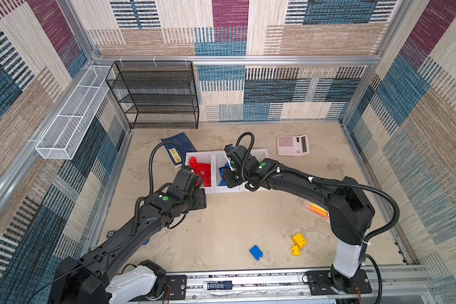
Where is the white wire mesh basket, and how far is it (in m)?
(60, 141), 0.710 m
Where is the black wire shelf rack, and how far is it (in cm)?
(152, 94), 111.4 cm
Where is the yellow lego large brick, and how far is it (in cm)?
(300, 241), 81.5 cm
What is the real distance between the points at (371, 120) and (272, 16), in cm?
64.9
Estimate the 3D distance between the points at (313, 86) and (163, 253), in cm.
98.3
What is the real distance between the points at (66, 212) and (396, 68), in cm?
133.4
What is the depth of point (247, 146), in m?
1.131
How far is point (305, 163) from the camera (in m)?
1.059
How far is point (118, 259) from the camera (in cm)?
44.9
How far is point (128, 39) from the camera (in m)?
0.895
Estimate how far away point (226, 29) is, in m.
0.876
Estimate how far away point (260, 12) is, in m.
0.827
